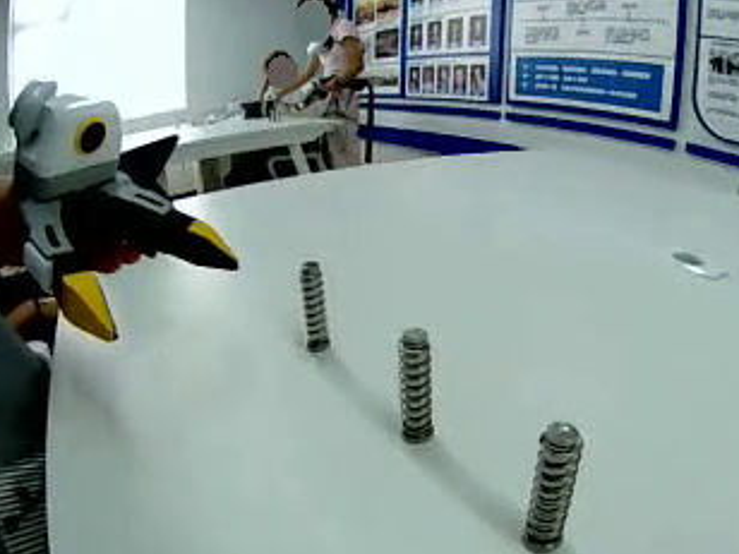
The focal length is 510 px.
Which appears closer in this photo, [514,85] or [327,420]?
[327,420]

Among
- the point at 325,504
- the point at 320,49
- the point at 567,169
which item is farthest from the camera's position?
the point at 320,49

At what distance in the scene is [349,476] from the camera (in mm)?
223

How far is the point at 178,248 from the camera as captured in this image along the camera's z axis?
34.2 cm

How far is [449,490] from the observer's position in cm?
20.9

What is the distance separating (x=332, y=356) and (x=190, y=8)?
4611 millimetres

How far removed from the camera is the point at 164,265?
53.0cm

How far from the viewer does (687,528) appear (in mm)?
165

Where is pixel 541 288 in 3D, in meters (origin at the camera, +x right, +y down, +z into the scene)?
(0.144, 0.009, 0.412)

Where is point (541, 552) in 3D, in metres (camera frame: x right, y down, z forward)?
(0.064, 0.108, 0.169)

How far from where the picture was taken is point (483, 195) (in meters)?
0.745

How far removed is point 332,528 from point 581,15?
2783 millimetres

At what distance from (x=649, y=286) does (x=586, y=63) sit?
2.394 meters

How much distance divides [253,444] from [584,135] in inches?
104.35

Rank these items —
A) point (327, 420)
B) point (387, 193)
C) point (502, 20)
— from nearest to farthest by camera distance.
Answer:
point (327, 420)
point (387, 193)
point (502, 20)

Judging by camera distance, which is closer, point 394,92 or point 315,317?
point 315,317

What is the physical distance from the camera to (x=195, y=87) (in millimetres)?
4146

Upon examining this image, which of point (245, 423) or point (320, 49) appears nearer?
point (245, 423)

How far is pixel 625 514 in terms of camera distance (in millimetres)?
180

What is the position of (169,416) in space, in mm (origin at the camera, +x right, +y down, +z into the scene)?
(-121, 77, 275)

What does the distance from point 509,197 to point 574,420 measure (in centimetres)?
53.4

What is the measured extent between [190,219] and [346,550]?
0.253m

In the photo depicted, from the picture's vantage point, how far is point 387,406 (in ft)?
0.889
